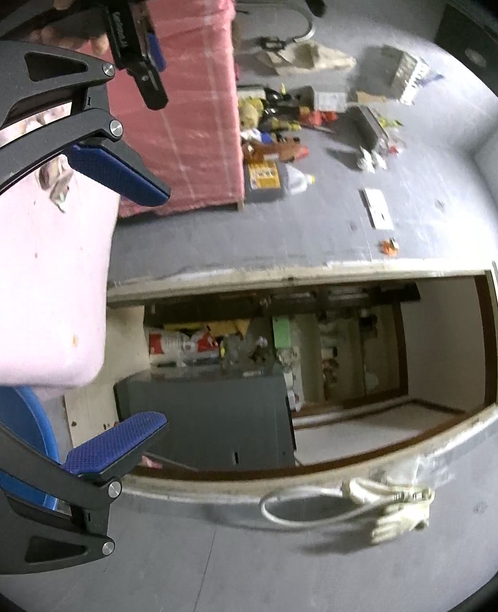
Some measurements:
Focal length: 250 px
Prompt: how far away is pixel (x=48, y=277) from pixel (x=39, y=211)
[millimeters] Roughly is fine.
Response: 81

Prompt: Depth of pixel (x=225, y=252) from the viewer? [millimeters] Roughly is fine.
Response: 769

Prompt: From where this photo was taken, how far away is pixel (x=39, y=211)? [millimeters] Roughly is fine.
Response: 194

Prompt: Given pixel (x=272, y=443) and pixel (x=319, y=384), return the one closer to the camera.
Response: pixel (x=272, y=443)

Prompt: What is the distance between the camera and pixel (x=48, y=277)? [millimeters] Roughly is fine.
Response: 216

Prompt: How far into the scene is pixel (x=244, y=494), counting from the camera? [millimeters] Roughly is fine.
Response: 632

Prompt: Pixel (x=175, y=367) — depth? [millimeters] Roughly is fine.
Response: 1553

